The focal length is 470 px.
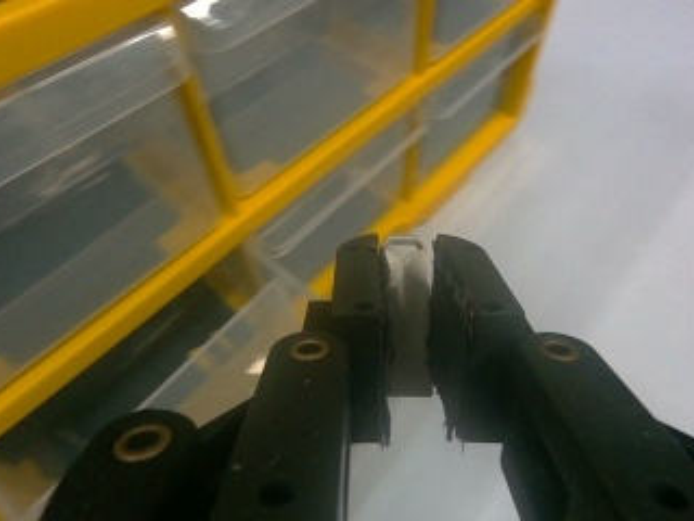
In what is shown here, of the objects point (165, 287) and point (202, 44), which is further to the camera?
point (165, 287)

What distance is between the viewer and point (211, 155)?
0.528ft

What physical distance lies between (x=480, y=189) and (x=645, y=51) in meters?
0.254

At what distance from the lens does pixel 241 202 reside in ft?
0.623

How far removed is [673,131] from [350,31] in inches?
13.06

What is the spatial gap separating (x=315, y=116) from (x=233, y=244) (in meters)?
0.062

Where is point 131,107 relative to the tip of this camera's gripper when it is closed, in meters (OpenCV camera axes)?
(-0.069, -0.047, 0.011)

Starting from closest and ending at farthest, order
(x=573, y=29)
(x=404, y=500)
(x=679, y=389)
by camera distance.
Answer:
1. (x=404, y=500)
2. (x=679, y=389)
3. (x=573, y=29)

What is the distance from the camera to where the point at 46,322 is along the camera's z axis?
0.495ft

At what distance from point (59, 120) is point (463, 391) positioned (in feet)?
0.359

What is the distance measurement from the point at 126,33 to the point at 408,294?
96 millimetres

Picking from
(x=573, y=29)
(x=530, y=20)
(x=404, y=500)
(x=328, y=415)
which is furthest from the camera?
(x=573, y=29)

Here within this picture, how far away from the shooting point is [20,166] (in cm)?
11.2

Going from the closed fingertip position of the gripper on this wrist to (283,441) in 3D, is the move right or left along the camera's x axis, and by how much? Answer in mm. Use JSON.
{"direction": "left", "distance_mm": 21}

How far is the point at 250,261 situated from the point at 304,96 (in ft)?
0.237

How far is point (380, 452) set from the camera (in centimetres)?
24.8

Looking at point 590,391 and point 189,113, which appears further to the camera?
point 189,113

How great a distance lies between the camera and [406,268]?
94mm

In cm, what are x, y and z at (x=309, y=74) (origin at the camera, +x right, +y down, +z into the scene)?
(-1.4, -7.0, 17.8)

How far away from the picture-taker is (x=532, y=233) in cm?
32.4

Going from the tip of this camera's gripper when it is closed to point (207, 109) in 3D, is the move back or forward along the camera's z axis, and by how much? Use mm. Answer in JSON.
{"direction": "forward", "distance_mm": 37}

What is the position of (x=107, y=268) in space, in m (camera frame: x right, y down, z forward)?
(-0.079, 0.003, 0.158)

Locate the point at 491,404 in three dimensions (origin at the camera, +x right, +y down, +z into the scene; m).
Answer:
(0.025, 0.025, 0.080)

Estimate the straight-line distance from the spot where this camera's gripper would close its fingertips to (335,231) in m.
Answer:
0.151

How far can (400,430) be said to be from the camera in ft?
0.830

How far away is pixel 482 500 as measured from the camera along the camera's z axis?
234mm

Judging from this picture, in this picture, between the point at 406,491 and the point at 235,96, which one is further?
the point at 406,491
